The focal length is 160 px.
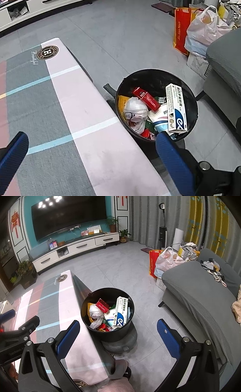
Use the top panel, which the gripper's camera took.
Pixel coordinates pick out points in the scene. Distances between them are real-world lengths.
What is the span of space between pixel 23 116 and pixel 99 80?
2.214 feet

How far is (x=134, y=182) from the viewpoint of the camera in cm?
27.8

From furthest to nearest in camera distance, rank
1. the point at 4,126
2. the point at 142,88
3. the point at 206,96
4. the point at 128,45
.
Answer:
the point at 128,45, the point at 206,96, the point at 142,88, the point at 4,126

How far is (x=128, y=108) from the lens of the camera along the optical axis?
1.294 feet

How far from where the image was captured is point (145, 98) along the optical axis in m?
0.378

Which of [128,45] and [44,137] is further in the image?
[128,45]

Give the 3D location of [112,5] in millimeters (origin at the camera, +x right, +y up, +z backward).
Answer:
(-56, 1175, -1752)

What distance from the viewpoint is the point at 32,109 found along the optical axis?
0.359 m

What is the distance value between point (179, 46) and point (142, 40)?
32.6 cm

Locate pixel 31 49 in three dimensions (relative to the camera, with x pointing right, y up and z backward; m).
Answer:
(-0.338, 0.189, -0.511)

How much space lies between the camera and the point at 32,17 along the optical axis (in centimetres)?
146.9

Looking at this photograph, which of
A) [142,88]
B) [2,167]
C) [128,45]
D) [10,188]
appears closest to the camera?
[2,167]

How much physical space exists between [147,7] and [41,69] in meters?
1.817

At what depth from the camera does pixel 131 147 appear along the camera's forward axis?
322 mm

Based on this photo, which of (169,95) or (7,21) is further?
(7,21)

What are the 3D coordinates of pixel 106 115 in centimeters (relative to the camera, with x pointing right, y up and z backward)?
(-3.2, -4.0, -36.4)

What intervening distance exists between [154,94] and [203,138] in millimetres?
523

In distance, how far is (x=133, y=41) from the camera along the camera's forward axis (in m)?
1.262

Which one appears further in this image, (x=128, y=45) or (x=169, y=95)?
(x=128, y=45)

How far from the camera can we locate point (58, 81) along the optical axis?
0.420m

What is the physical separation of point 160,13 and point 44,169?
1937 millimetres

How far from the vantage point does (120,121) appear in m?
0.357

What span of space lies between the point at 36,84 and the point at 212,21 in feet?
3.175
